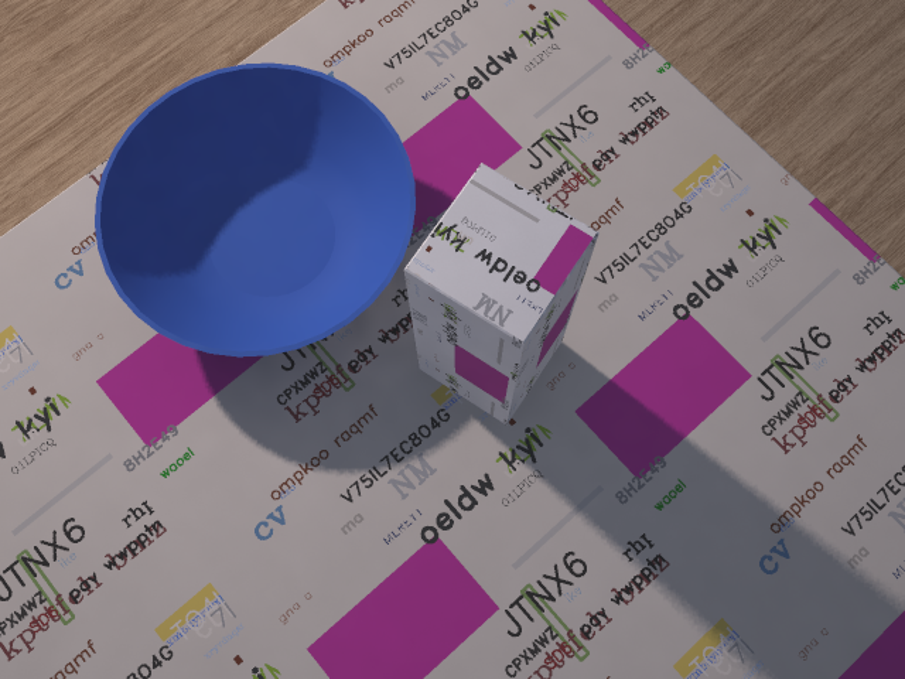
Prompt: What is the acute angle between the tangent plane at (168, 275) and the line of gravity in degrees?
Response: 46 deg

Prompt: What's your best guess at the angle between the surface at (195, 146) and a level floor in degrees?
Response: 49 deg

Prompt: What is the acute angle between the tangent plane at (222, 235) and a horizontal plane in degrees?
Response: 0 deg

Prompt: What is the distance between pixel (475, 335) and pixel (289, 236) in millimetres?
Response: 192 mm

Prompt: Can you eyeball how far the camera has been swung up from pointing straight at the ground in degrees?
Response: 17 deg

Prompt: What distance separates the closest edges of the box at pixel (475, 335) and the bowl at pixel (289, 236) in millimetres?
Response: 30 mm

